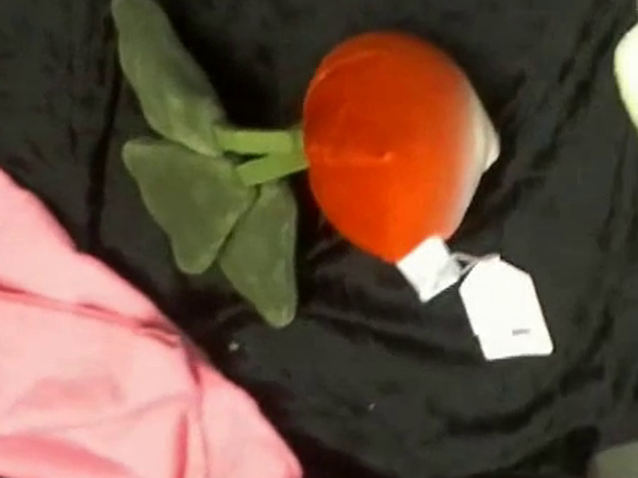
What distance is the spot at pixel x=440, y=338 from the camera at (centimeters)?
It's 49.5 cm away.
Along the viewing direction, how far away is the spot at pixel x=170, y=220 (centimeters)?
Approximately 49.8 cm.
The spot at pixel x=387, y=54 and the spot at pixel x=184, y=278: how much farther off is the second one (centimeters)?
Just about 14.6 cm.
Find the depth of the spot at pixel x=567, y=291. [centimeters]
I'd estimate 45.7 cm.
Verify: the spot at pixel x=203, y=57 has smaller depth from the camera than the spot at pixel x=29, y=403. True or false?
True.
